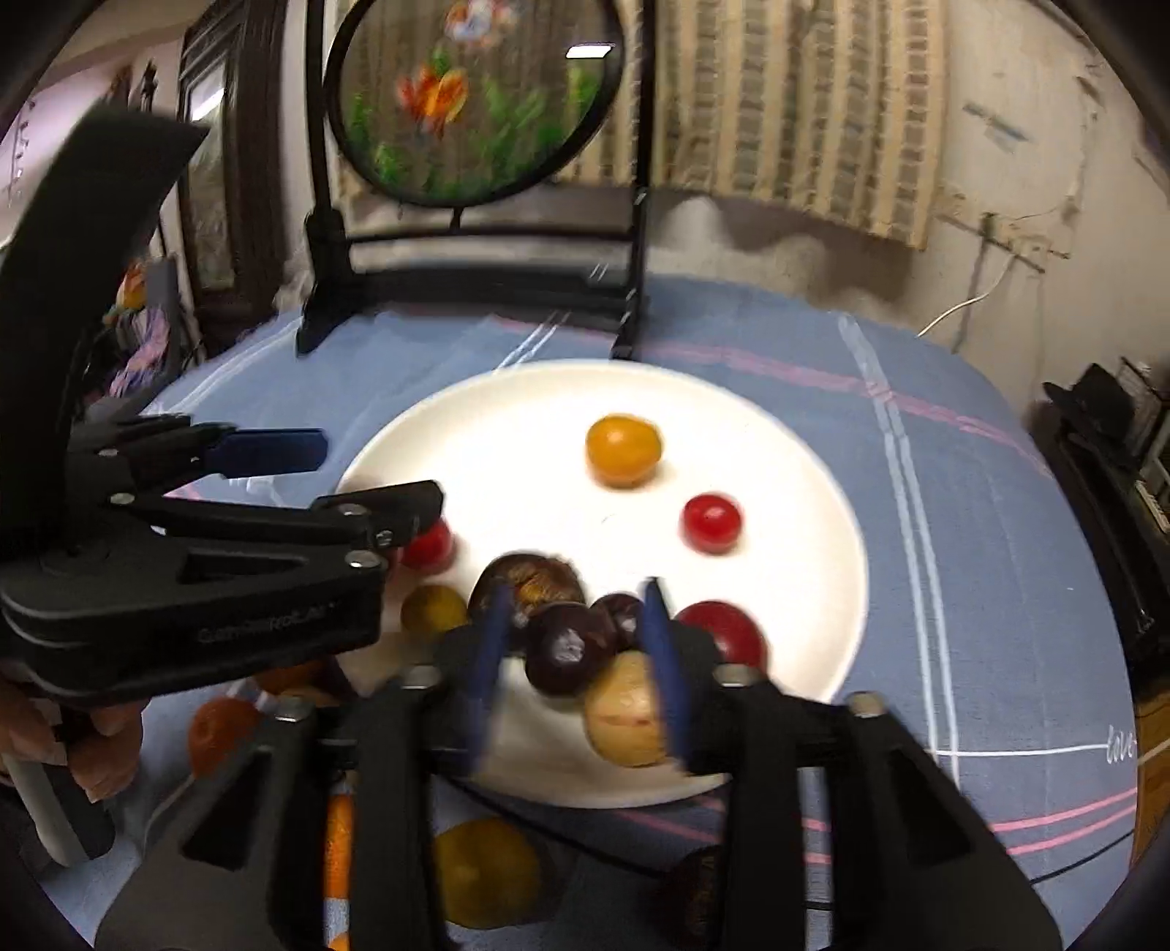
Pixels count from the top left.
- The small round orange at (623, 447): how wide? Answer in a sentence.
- I'd say 3.9 centimetres.
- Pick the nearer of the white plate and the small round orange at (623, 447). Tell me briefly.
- The small round orange, it seems.
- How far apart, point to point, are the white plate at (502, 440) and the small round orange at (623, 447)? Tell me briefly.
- Around 8.0 centimetres.
